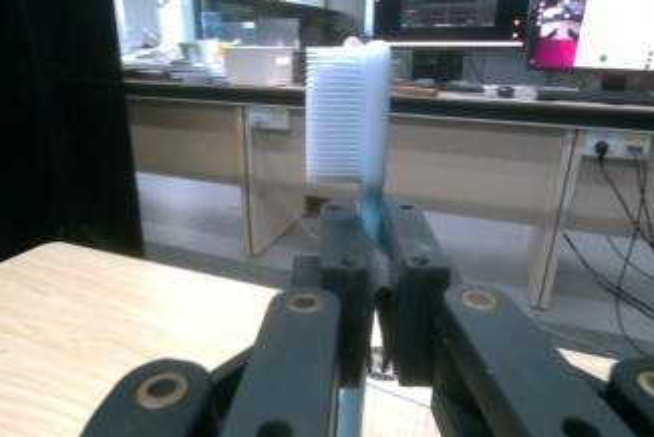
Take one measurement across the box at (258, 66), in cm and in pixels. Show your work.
Actual size ≈ 24.8 cm
Edges: (226, 66), (290, 66)
Size in the image = 290 - 226 = 64 px
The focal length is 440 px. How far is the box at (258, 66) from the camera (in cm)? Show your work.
Distance from the camera = focal length · actual size / size in the image = 440 · 24.8 / 64 = 170.5 cm
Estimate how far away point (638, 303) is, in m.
1.60
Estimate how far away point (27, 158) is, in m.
1.37
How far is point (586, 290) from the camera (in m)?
1.69
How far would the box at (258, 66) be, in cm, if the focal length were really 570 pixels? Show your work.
Distance from the camera = focal length · actual size / size in the image = 570 · 24.8 / 64 = 220.9 cm
